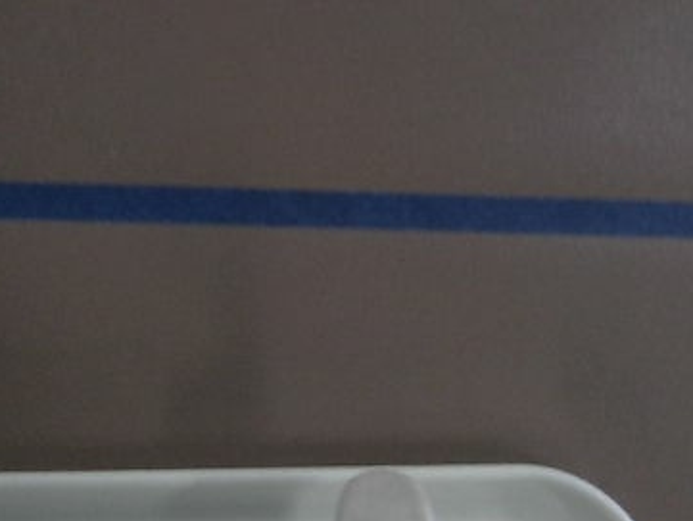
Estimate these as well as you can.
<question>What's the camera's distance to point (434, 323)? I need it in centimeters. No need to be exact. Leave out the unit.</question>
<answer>23</answer>
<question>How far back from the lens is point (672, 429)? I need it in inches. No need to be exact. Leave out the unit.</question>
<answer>9</answer>
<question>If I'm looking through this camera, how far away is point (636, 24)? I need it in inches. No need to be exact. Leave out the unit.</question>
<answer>10</answer>
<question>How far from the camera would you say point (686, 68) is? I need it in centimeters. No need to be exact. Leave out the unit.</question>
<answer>25</answer>
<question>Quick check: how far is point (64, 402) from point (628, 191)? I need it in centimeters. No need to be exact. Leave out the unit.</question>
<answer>15</answer>
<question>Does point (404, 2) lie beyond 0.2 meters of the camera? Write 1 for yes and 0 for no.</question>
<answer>1</answer>
